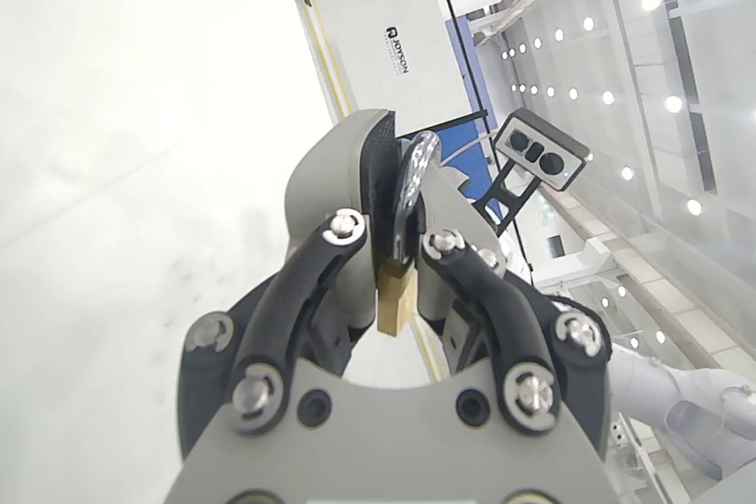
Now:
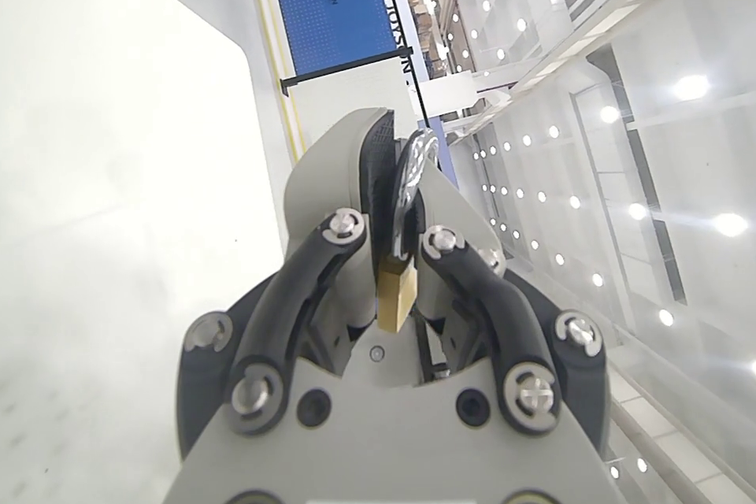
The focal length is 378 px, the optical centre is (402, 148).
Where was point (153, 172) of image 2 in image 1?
[238, 89]
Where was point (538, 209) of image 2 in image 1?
[569, 106]
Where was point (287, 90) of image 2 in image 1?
[309, 0]
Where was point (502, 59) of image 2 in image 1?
out of view
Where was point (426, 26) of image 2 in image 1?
out of view
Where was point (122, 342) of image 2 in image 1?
[245, 227]
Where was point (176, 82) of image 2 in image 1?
[236, 4]
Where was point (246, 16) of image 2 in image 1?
out of view
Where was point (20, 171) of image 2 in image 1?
[150, 96]
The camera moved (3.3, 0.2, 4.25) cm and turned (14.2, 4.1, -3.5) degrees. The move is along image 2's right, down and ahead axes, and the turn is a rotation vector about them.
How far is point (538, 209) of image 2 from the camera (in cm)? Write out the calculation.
In image 1: (569, 106)
Lens distortion: small
With the camera's turn undone = (569, 106) rotated by (-14.2, -4.1, 3.5) degrees = (538, 209)
Shift in x = 538 - 538 = 0 px, too small to triangulate
Depth by eye ≈ 881.3 cm
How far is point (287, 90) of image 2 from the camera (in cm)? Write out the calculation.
In image 1: (309, 0)
Lens distortion: small
With the camera's turn undone = (309, 0) rotated by (-14.2, -4.1, 3.5) degrees = (293, 93)
Shift in x = 293 - 287 = 6 px, too small to triangulate
Depth by eye ≈ 324.5 cm
